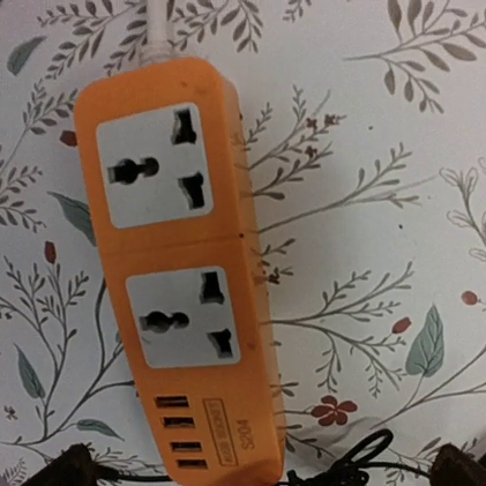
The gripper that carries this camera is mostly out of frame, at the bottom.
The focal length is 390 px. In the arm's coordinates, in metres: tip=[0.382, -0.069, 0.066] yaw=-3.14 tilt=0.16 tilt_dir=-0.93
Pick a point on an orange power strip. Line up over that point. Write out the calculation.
Orange power strip: at (158, 129)
Where the gripper would land: (274, 389)
Gap right in the image: about -0.035 m
Gap up in the image: about 0.085 m
Image right, in the arm's axes = (cos(yaw), sin(yaw)) = (cos(-3.14), sin(-3.14)) = (-1.000, -0.002)
Image up, in the arm's axes = (-sin(yaw), cos(yaw)) = (0.002, -1.000)
Move = gap right * image right + gap up * image up = -0.035 * (-1.000, -0.002) + 0.085 * (0.002, -1.000) = (0.035, -0.085) m
New position = tip + move = (0.382, -0.069) + (0.035, -0.085) = (0.417, -0.154) m
Length of the move = sqrt(0.035^2 + (-0.085)^2) = 0.092 m
Lined up before the move (within 0.02 m)? 0.092 >= 0.02, so no
